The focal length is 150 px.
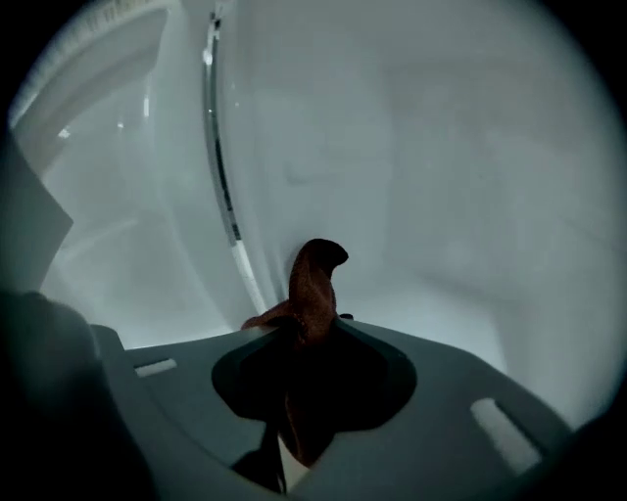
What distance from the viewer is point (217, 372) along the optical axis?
37 mm
